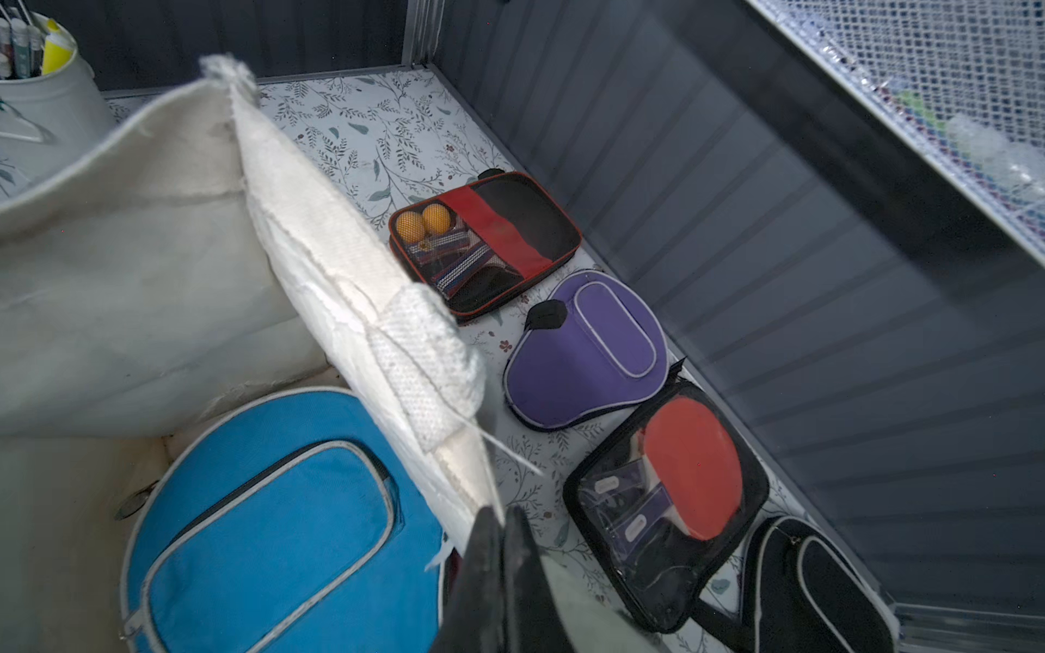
Input: The purple case near (589, 357) width, in meters?
Output: Approximately 0.180m.
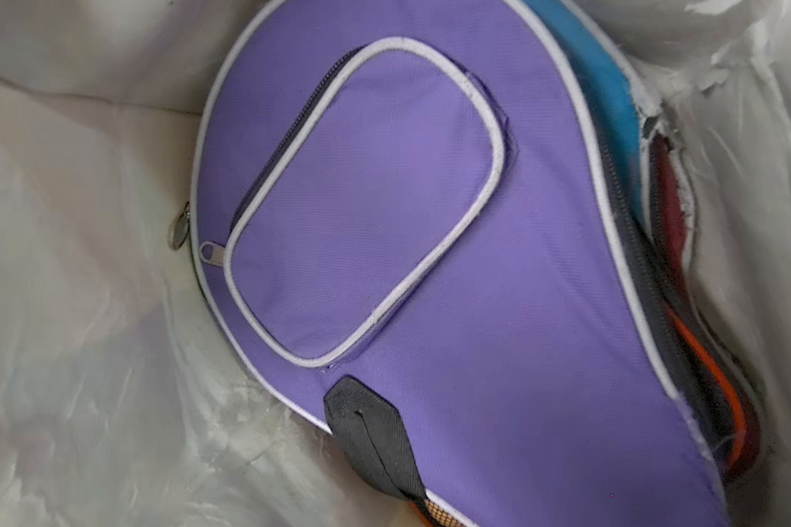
Input: The bag near (443, 200) width, in meters?
Output: Approximately 0.248m.
